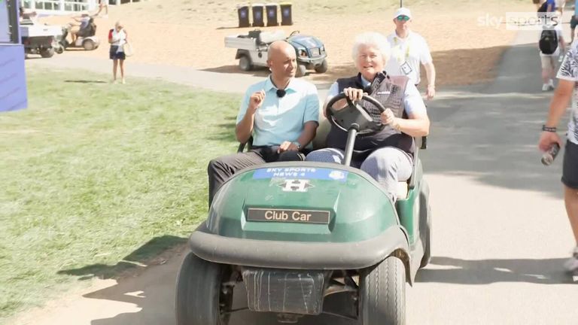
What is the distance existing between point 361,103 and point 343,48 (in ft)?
63.1

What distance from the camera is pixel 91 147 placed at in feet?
30.5

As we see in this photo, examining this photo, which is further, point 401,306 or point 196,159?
point 196,159

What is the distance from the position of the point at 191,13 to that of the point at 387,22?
13261mm

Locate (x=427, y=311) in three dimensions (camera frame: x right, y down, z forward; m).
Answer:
(0.74, 0.79, 4.03)

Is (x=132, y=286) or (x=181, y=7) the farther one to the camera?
(x=181, y=7)

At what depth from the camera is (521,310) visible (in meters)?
4.02

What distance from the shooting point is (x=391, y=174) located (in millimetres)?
3947

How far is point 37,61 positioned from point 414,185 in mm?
21603

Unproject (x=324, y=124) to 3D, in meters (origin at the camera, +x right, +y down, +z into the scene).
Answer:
(0.23, -0.24, 4.86)

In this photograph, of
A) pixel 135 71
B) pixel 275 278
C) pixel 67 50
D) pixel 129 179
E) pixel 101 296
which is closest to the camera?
pixel 275 278

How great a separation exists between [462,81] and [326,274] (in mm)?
12606

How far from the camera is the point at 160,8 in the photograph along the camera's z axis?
4094 centimetres

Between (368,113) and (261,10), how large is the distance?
28214mm

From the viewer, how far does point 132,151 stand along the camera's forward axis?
29.4 feet

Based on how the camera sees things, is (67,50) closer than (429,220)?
No

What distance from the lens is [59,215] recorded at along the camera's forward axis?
6141mm

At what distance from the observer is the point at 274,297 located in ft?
10.6

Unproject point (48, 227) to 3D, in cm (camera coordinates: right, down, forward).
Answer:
(-183, 49, 578)

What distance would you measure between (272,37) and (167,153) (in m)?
11.4

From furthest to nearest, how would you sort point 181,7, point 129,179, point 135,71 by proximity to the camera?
point 181,7 → point 135,71 → point 129,179

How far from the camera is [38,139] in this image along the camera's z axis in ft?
33.1

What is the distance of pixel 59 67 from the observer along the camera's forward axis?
21438 mm
